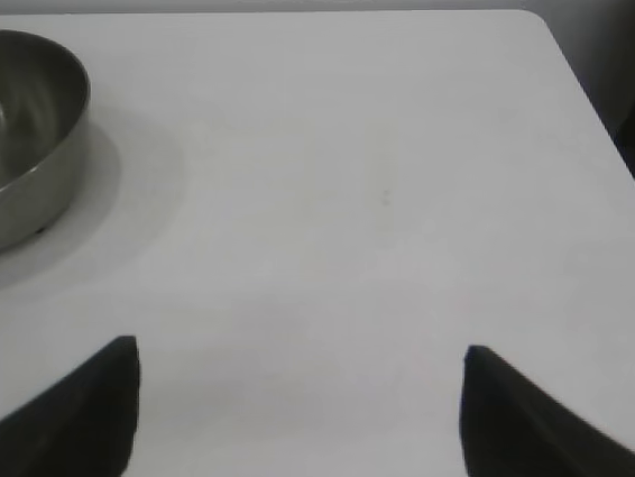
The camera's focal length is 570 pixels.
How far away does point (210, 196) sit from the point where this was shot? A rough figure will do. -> 46 centimetres
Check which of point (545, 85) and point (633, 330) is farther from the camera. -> point (545, 85)
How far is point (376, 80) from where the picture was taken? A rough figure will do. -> 57 centimetres
